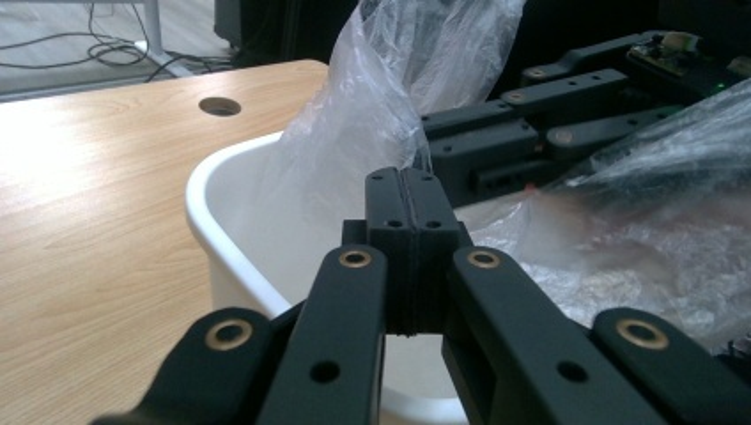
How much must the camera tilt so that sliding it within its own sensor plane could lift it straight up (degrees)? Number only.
38

